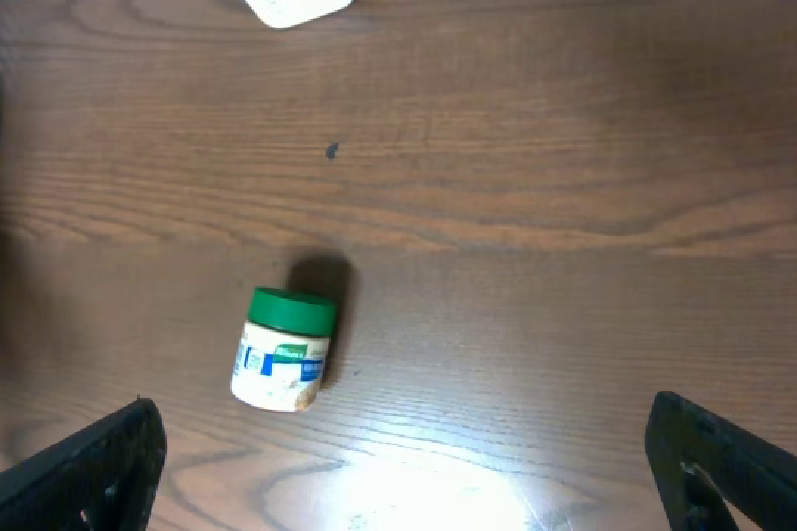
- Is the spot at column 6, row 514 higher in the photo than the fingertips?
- no
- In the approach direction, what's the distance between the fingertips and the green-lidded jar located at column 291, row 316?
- 23.0 centimeters
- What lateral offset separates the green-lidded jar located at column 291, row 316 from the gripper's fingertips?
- left 7.8 centimeters
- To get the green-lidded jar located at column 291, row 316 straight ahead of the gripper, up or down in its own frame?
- down
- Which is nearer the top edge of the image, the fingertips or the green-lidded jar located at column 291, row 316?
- the green-lidded jar located at column 291, row 316
